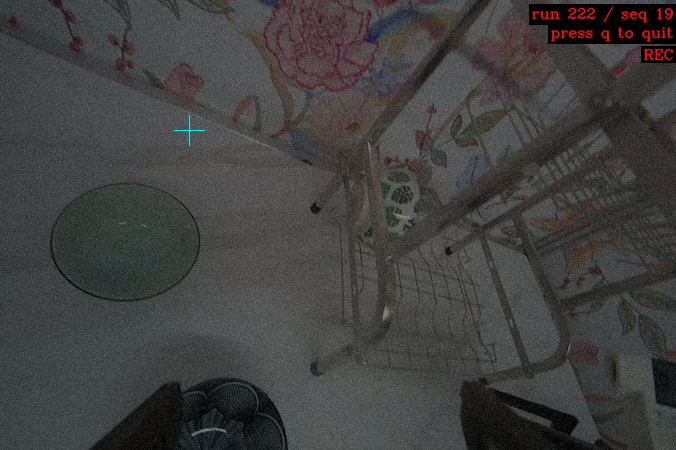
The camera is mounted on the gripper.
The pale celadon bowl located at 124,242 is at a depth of 29.9 cm.
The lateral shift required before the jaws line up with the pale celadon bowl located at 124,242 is 20.0 cm to the left.
